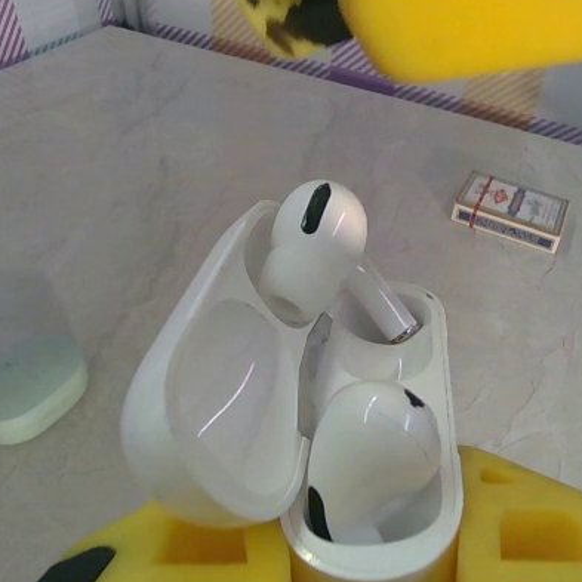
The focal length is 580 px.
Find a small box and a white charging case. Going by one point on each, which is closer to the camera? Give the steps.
Small box: pixel (524, 215), depth ≈ 47.2 cm
White charging case: pixel (216, 447), depth ≈ 6.1 cm
Compare the depths: 6.1 < 47.2
Answer: white charging case
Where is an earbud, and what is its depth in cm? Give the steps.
Position in the image: (376, 445)
Edges: (308, 462), (439, 462)
Apparent span = 439 − 308 = 131 px
True span ≈ 1.6 cm
Distance from the camera = focal length × true span ÷ apparent span = 580 × 1.6 ÷ 131 = 7.1 cm
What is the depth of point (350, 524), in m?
0.07
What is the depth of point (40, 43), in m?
0.69
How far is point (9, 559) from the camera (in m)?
0.25
